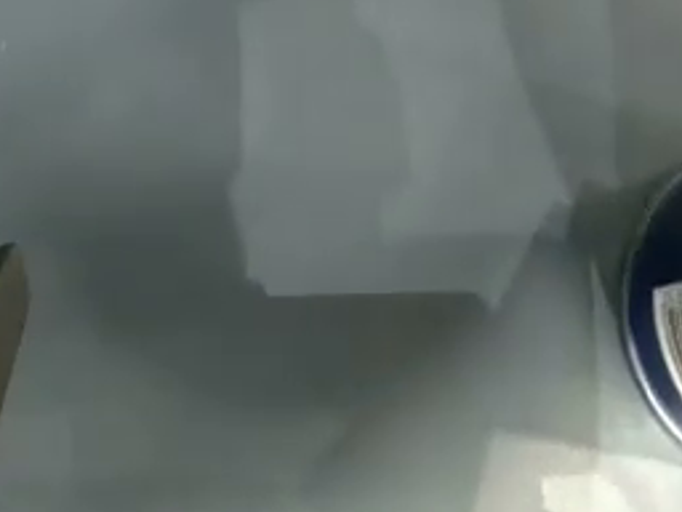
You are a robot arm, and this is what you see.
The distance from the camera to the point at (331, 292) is 163 mm.
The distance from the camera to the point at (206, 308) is 160 mm.
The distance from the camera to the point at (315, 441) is 158 mm.
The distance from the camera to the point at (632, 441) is 166 mm.
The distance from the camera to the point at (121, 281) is 159 mm.
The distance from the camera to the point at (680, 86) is 180 mm.
